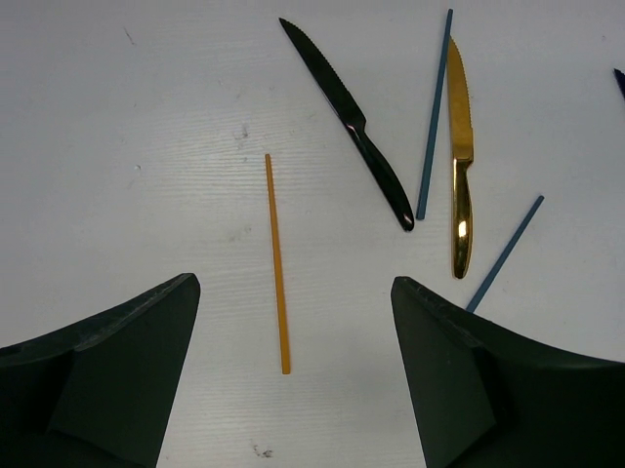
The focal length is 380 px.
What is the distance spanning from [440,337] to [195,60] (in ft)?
1.067

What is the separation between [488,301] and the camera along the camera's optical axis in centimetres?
33.0

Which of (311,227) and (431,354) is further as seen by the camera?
(311,227)

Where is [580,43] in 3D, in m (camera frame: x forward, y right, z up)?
(0.338, 0.244, 0.177)

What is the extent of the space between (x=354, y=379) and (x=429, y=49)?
0.297 m

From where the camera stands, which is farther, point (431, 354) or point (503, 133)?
point (503, 133)

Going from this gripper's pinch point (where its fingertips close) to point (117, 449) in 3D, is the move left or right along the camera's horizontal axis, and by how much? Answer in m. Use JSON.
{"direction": "left", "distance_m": 0.040}

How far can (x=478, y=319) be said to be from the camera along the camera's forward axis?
3.84 inches

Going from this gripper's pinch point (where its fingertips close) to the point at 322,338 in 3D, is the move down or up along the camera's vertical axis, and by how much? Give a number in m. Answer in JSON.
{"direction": "down", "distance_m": 0.067}

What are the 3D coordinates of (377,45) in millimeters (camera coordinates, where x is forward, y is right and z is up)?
(334, 61, 172)

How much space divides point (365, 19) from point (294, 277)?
23.6 cm

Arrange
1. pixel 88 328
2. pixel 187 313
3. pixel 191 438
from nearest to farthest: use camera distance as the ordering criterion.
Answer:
pixel 88 328 → pixel 187 313 → pixel 191 438

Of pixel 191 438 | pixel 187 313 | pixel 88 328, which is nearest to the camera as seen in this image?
pixel 88 328

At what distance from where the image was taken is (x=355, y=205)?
1.084 ft

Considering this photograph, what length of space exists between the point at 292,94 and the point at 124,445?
0.984ft

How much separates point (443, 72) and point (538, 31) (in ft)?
0.313

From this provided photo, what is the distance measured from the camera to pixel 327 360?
1.070ft

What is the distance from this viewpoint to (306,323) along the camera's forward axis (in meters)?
0.327

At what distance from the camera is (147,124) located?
12.95 inches

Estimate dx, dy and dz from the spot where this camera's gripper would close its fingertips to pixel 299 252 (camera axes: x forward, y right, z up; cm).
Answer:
(17.9, -0.2, 0.7)

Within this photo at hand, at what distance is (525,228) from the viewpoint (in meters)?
0.333

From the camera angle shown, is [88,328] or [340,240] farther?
[340,240]

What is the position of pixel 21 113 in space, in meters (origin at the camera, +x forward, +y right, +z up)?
(0.327, -0.249, 0.110)

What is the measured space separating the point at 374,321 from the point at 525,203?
0.555 feet

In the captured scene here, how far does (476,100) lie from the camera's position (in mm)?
335

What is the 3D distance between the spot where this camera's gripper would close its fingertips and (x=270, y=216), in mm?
183

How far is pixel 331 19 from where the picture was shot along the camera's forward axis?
334 mm
